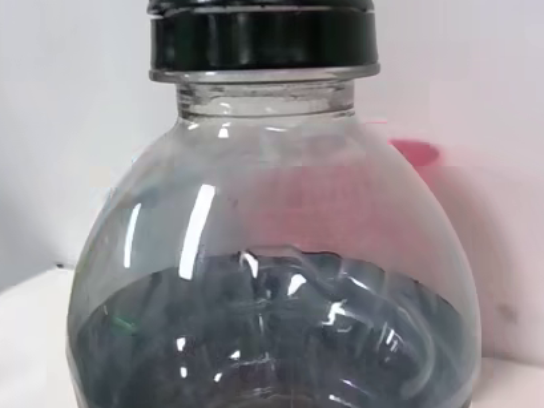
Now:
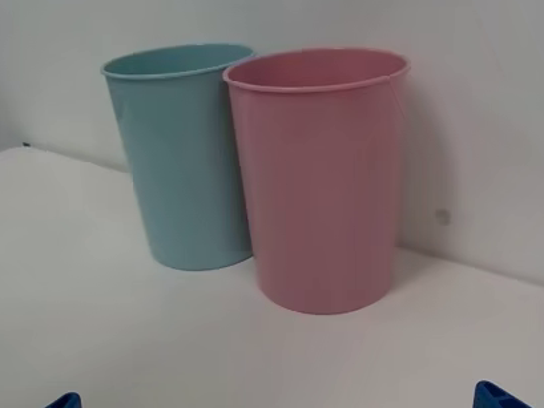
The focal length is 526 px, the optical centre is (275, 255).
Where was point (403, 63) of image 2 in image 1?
[436, 154]
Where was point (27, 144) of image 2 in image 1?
[60, 264]
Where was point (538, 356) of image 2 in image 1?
out of view
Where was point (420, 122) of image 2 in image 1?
[463, 211]
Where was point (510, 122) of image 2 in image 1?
out of view
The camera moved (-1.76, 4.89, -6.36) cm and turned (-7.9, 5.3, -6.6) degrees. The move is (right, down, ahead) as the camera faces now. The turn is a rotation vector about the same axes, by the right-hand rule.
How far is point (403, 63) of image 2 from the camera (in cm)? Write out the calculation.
Match in image 1: (436, 154)
Lens distortion: small
Without the rotation = (436, 154) rotated by (7.9, -5.3, 6.6) degrees = (403, 97)
Disparity in y = 97 − 63 = 34 px
Pixels from centre = 97 − 255 = -158 px
Depth = (focal length × move down − pixels from centre × move ahead) / disparity = (526 × 4.89 − (-158) × (-6.36)) / 34 = (2572.14 − 1004.88) / 34 = 1567.26 / 34 = 46.1 cm
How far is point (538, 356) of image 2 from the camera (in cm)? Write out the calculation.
Match in image 1: out of view, so can't triangulate
Estimated depth ≈ 43.5 cm
